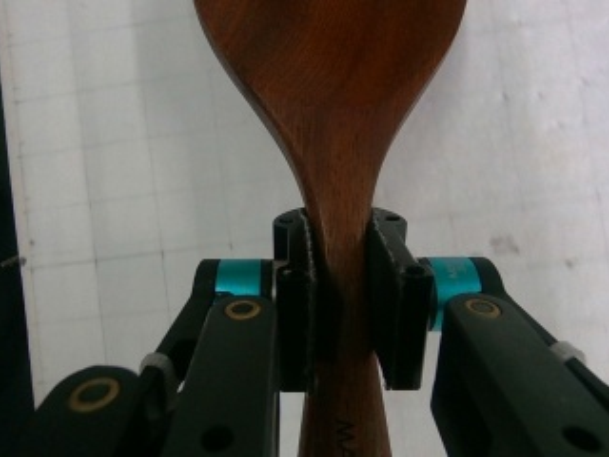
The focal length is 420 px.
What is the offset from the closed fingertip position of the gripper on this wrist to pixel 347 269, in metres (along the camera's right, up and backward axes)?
(0.003, -0.002, 0.028)

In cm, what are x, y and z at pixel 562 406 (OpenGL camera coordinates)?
(2.9, -2.0, -4.8)

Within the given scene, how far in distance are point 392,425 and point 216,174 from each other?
100 millimetres

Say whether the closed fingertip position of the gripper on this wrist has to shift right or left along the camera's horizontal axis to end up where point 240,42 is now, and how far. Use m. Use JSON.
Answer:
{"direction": "left", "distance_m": 0.020}

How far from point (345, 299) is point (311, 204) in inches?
0.81

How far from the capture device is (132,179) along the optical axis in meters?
0.139

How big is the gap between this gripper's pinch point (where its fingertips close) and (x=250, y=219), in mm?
35

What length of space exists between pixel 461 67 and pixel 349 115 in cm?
7.0

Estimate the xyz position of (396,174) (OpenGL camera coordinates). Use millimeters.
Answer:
(30, 18, -136)

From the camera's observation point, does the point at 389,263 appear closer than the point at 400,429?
Yes

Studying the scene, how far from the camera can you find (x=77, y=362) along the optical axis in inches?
5.45

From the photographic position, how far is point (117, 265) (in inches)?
5.46

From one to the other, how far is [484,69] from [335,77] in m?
0.072

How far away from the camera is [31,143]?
14.1 cm

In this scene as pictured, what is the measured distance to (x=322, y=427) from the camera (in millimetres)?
82

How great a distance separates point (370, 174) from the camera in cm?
8.8

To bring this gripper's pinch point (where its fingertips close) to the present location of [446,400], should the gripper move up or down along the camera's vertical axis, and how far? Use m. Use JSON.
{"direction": "down", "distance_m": 0.022}

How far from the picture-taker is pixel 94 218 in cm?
13.9

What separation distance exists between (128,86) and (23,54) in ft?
0.133

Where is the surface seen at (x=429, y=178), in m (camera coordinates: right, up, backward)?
(0.040, 0.016, -0.135)

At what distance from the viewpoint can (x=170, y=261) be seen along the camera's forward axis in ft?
0.452

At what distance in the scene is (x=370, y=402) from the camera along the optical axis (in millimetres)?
82

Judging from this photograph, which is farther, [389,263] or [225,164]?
[225,164]

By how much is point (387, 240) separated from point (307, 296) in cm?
2.0

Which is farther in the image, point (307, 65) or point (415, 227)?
point (415, 227)
